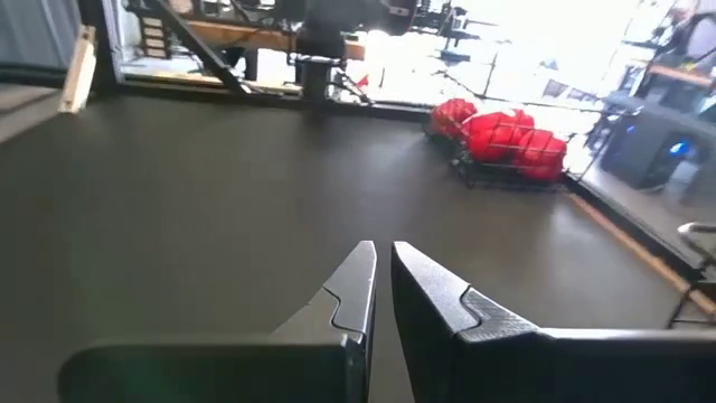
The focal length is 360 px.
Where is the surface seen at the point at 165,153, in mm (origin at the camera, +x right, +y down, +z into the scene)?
(-250, -64, 471)

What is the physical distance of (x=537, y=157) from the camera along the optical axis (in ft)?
1.775

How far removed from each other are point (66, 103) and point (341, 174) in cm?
44.5

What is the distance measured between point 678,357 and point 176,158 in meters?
0.506

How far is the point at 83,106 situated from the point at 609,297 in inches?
29.76

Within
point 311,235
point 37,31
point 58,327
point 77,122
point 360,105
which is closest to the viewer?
point 58,327

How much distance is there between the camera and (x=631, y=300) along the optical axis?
0.335 meters

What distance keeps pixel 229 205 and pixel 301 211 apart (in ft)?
0.249

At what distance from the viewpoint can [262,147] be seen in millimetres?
529

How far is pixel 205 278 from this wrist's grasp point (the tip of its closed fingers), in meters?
0.233

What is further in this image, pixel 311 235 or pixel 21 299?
pixel 311 235

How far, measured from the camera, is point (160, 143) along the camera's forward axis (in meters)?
0.493

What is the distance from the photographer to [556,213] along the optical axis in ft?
1.518

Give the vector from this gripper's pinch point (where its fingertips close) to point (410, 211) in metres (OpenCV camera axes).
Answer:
(0.051, -0.009, 0.312)

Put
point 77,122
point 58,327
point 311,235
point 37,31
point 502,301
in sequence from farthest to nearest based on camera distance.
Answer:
point 37,31 → point 77,122 → point 311,235 → point 502,301 → point 58,327

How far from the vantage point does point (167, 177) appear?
418mm

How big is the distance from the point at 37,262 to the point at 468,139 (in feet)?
1.721

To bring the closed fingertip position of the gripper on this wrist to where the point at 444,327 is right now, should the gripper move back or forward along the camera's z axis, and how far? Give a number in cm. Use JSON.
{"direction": "back", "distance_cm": 4.7}

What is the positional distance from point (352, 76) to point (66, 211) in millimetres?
524

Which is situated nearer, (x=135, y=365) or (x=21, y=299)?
(x=135, y=365)

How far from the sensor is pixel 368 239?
0.368 meters

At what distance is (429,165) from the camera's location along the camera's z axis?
547 mm

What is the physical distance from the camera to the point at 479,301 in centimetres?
6.9

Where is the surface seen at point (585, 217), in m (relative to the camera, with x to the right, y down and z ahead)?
(0.295, 0.019, 0.464)

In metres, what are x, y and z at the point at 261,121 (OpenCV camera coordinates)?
(-0.164, -0.140, 0.624)

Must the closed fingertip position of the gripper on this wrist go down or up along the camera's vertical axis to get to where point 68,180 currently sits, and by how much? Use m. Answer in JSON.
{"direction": "up", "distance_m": 0.042}

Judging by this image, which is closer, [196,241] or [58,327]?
[58,327]
